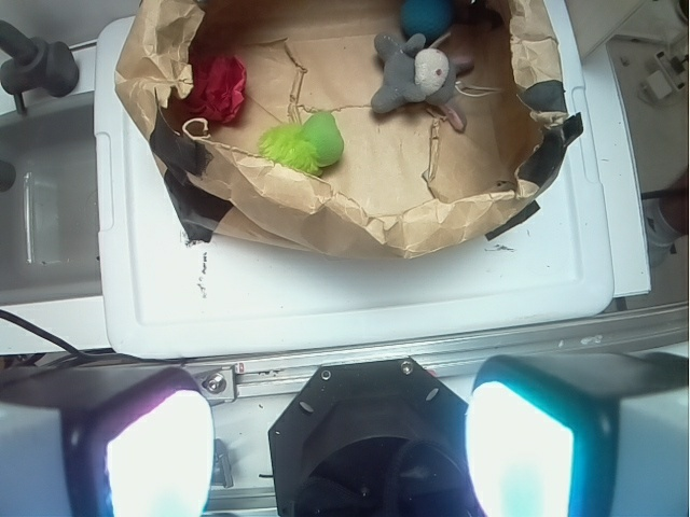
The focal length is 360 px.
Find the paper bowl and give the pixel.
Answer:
(356, 222)

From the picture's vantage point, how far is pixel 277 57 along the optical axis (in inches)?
11.60

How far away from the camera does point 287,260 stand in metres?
0.30

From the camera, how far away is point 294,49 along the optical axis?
0.29 m

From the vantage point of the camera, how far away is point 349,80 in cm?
29.5

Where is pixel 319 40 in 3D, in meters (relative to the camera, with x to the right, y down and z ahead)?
(-0.007, -0.191, 0.296)

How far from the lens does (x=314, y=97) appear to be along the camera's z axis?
293 mm

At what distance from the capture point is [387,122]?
0.29 meters

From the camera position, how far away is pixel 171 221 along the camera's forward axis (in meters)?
0.30

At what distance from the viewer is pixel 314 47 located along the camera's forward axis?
296 mm

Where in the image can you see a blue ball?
(428, 16)

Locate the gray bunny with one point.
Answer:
(415, 73)
